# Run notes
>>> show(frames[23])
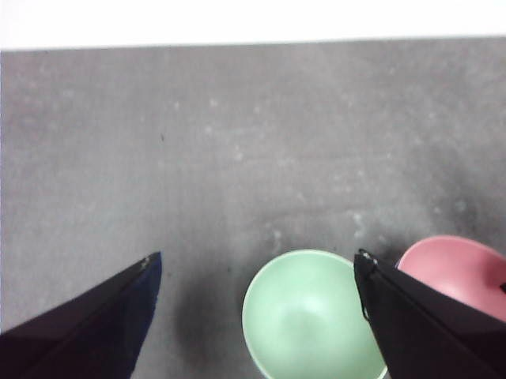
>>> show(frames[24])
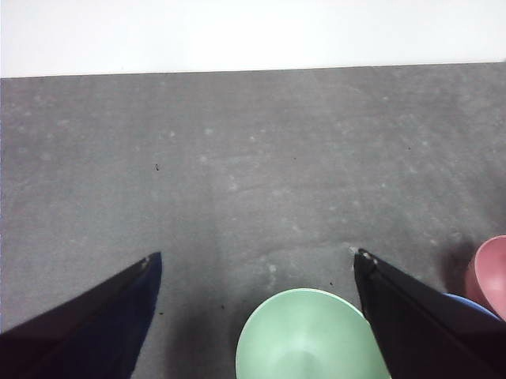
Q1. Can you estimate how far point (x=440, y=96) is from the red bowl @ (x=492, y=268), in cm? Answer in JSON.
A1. {"estimate_cm": 45.7}

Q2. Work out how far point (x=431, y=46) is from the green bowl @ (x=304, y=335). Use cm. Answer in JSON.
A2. {"estimate_cm": 79.5}

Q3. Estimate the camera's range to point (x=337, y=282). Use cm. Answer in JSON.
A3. {"estimate_cm": 48.6}

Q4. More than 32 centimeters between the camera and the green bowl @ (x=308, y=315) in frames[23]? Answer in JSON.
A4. {"estimate": true}

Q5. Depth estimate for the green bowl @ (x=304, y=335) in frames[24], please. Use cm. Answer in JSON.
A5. {"estimate_cm": 41.5}

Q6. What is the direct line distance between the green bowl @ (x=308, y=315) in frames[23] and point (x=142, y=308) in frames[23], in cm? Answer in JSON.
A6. {"estimate_cm": 34.1}

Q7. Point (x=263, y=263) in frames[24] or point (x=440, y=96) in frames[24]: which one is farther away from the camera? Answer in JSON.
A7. {"estimate": "point (x=440, y=96) in frames[24]"}

